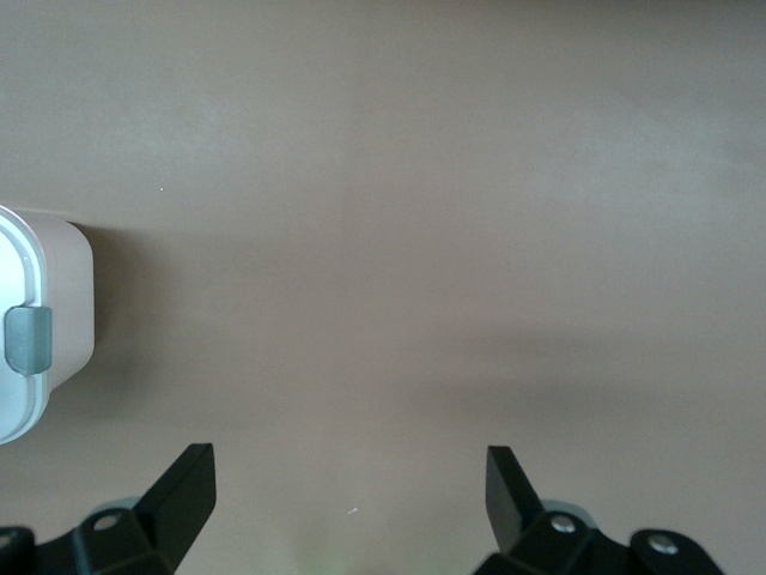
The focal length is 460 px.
How much do the fingers need to go left or right to get in line with the lid seen at [25, 316]? No need to be exact. Write numbers in words. -> Left: thirty centimetres
Measured only along the gripper's pointing direction, how far away from the fingertips is the lid seen at [25, 316]? No need to be exact. Write numbers in words. -> Twenty-five centimetres
